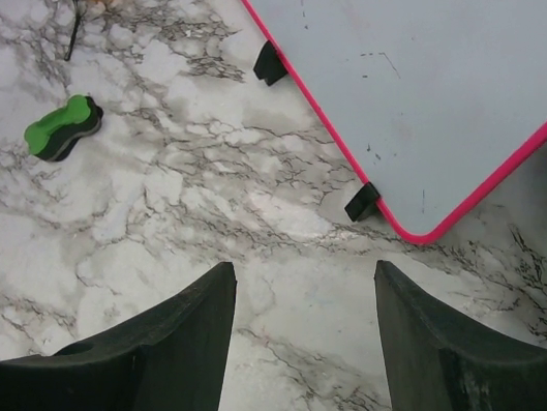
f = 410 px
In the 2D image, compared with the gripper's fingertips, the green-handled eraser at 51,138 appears higher.
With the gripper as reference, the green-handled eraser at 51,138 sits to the left.
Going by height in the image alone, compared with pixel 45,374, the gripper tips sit higher.
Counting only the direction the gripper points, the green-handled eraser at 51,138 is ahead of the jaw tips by 227 mm.
